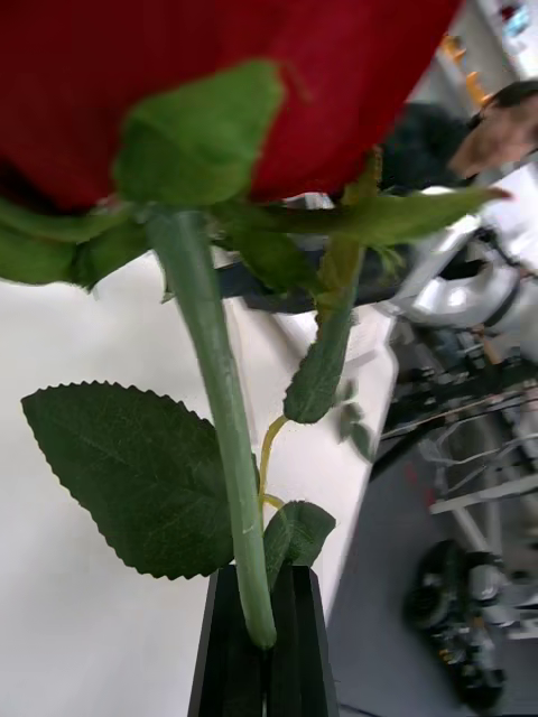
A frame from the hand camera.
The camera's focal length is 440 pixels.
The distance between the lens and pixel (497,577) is 2168 millimetres.
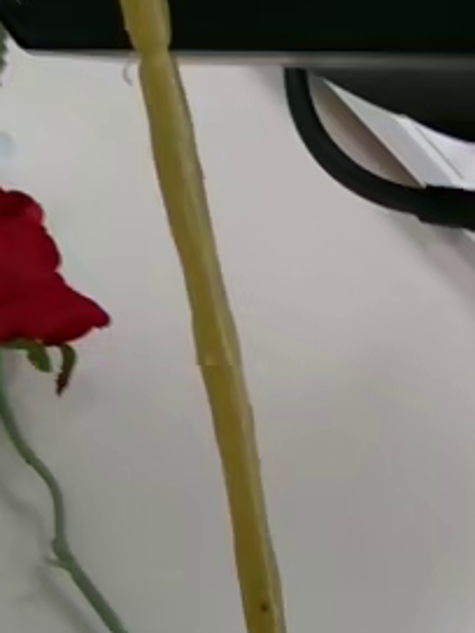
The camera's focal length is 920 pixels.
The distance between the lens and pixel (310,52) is 97 millimetres.
